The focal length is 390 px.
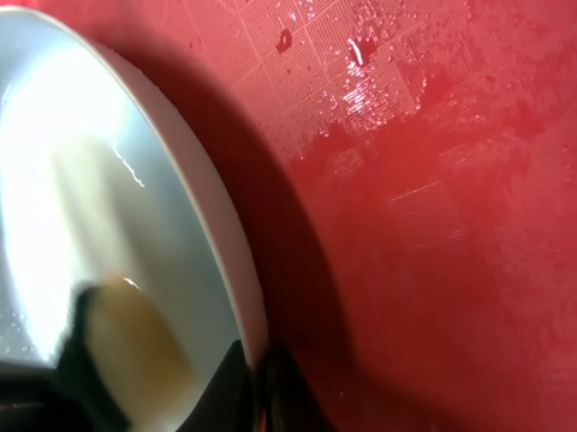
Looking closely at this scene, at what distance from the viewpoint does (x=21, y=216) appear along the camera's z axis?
0.513 feet

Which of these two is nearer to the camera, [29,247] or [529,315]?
[529,315]

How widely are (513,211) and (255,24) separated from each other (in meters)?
0.06

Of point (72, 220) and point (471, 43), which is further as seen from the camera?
point (72, 220)

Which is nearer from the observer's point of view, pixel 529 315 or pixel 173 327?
pixel 529 315

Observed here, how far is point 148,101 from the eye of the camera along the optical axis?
0.09 m

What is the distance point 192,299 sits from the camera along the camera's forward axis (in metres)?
0.11

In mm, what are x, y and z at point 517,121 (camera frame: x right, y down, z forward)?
(36, -15, 64)

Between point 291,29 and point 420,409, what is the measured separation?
0.09m

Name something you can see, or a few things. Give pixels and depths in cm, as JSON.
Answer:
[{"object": "tray", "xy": [454, 216], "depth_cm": 7.3}, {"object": "aqua plate", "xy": [35, 205], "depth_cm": 14.8}]

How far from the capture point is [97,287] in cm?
13.2

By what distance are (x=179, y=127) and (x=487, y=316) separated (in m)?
0.08

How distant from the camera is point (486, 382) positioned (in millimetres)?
76

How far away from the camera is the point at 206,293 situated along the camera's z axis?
107mm

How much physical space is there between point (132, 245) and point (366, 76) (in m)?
0.09

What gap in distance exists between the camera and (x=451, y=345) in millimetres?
78

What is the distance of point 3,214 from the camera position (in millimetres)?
163

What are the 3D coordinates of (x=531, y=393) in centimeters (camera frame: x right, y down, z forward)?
(4.3, 3.2, 7.2)
